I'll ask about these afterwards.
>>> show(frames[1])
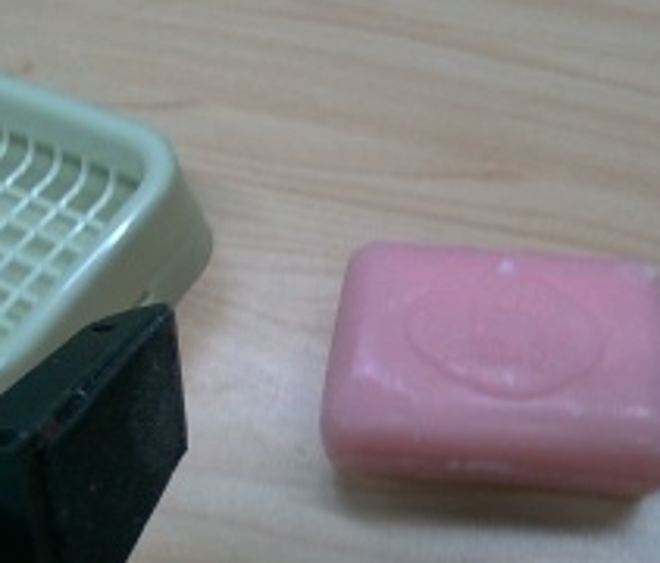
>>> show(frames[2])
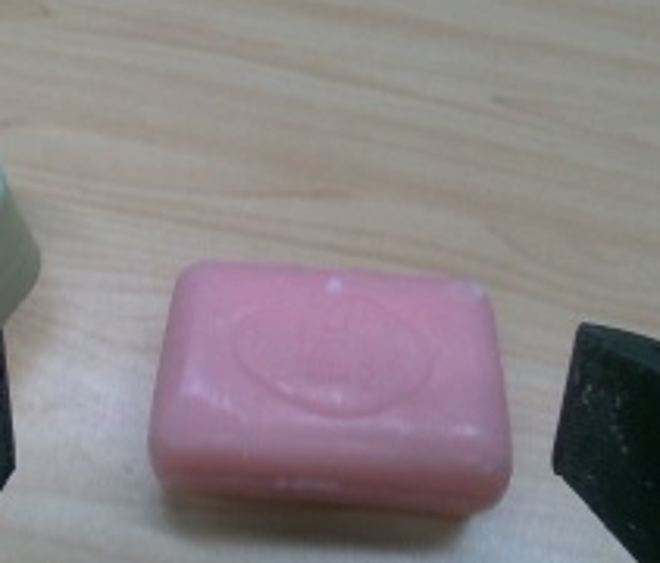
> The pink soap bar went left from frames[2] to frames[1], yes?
no
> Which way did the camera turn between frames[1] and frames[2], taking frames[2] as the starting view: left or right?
left
